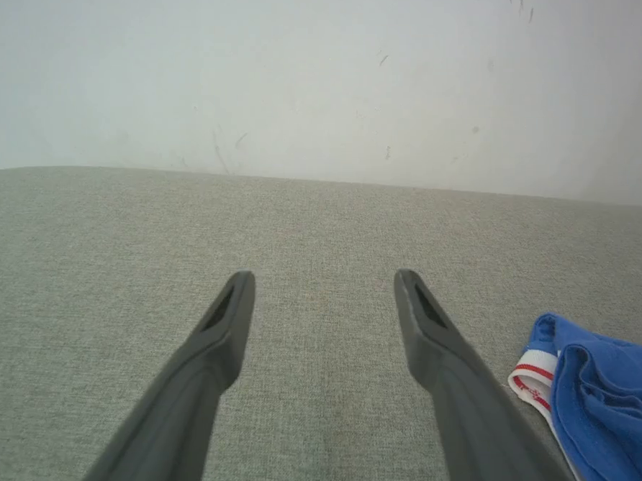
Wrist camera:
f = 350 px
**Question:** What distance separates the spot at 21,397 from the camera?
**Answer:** 186 millimeters

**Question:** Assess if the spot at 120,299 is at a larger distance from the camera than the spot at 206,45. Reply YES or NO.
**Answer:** NO

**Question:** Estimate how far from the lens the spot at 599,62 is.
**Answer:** 451 millimeters

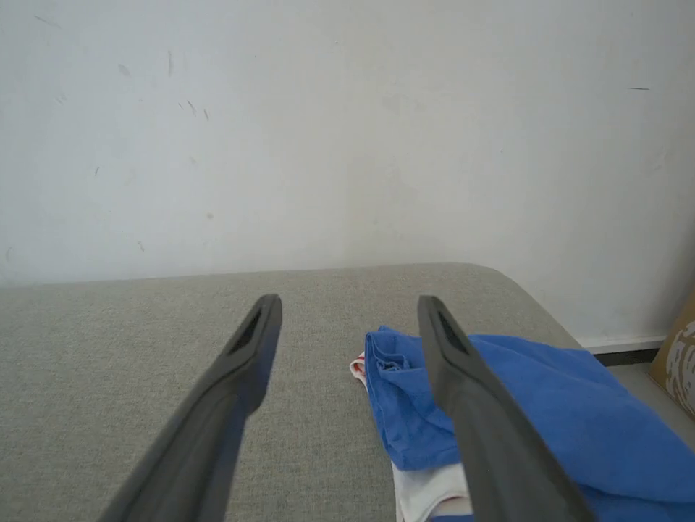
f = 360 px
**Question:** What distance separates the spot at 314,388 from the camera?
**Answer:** 295 millimeters

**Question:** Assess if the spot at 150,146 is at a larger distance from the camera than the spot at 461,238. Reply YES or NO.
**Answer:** NO

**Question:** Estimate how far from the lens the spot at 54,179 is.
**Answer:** 533 millimeters

